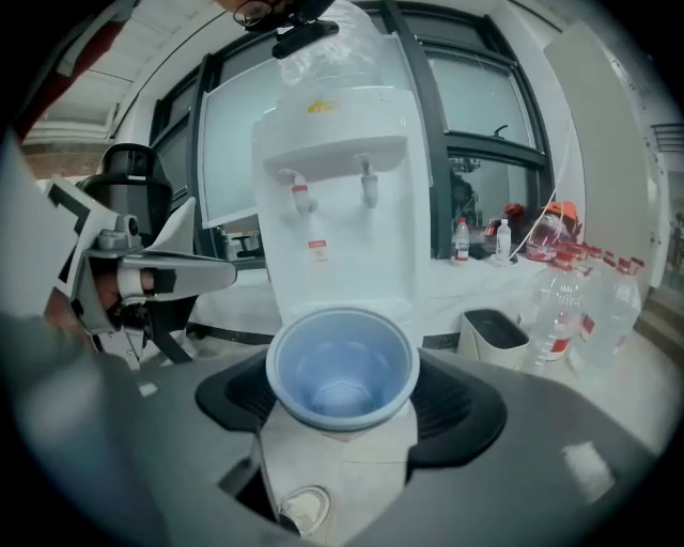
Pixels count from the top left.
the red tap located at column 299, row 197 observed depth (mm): 242
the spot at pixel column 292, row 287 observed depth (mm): 320
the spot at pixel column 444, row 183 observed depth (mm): 726
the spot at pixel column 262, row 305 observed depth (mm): 760
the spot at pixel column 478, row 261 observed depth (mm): 741
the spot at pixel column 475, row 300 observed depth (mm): 588
